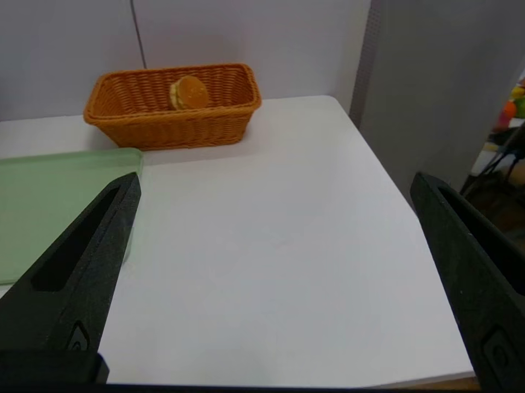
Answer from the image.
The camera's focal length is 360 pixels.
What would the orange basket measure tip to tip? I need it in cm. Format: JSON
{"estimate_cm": 28.7}
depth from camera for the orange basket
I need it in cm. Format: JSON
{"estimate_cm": 56.7}
